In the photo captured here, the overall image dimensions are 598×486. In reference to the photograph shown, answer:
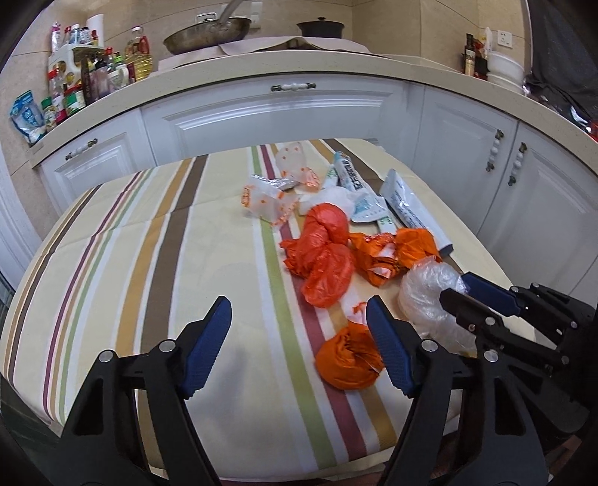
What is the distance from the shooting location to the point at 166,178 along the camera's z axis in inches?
15.05

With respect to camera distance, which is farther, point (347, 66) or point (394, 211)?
point (347, 66)

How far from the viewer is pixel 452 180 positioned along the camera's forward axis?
1.885 feet

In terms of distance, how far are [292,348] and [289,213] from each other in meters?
0.146

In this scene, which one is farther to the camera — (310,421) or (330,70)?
(330,70)

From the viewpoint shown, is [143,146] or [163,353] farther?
[143,146]

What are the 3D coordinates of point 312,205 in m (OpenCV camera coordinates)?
(0.013, -0.037, 0.234)

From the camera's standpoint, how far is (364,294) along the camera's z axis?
18.5cm

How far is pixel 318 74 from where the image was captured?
48.4 centimetres

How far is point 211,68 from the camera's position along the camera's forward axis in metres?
0.385

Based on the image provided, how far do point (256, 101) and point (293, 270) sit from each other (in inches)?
19.16

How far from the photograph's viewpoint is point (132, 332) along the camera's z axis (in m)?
0.157

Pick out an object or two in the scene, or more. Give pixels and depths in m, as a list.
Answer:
- small orange bag (346, 361): 0.113 m

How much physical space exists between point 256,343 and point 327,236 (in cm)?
10.1

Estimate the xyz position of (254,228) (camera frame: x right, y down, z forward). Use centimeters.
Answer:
(-5.1, -1.5, 25.5)

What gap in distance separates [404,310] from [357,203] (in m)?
0.139

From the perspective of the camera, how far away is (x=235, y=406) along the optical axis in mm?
121

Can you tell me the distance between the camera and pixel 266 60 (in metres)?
0.414
